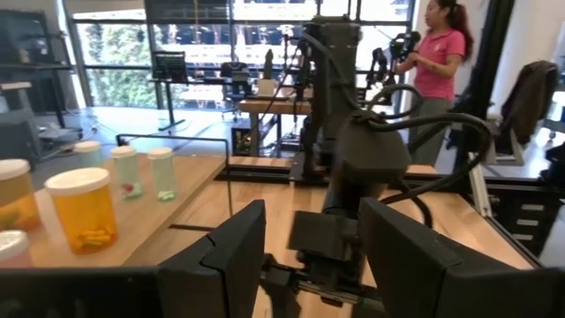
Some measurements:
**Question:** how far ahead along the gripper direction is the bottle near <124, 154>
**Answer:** The bottle near <124, 154> lies ahead of the gripper tips, along the gripper axis, by 21.6 cm.

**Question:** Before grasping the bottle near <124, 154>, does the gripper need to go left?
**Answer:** Yes

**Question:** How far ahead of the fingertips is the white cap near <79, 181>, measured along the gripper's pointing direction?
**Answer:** For the fingertips to be even with the white cap near <79, 181>, the arm must advance 12.0 cm.

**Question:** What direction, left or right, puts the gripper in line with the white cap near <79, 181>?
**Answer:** Relative to the gripper, the white cap near <79, 181> is on the left.

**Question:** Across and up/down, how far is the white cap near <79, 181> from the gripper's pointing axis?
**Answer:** The in-plane displacement from the gripper axis to the white cap near <79, 181> amounts to 18.3 cm to the left and 4.1 cm down.

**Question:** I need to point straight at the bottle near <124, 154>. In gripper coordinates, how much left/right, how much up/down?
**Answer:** The alignment correction needed for the bottle near <124, 154> in the tool frame is 19.7 cm to the left and 4.9 cm down.

